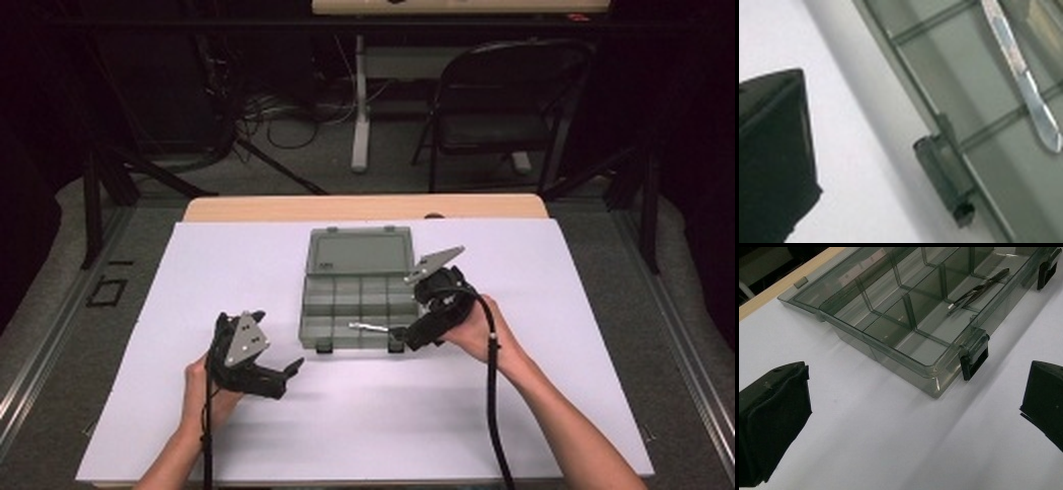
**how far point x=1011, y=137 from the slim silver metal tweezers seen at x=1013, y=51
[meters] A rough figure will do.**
0.03 m

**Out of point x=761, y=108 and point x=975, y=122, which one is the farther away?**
point x=975, y=122

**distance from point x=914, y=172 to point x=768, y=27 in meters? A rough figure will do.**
0.08 m

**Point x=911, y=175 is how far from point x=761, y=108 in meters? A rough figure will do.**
0.11 m

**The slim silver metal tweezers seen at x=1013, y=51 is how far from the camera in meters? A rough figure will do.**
0.19 m

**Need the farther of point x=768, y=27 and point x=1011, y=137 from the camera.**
point x=768, y=27

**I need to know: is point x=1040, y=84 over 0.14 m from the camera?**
yes

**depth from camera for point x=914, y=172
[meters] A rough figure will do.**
0.19 m

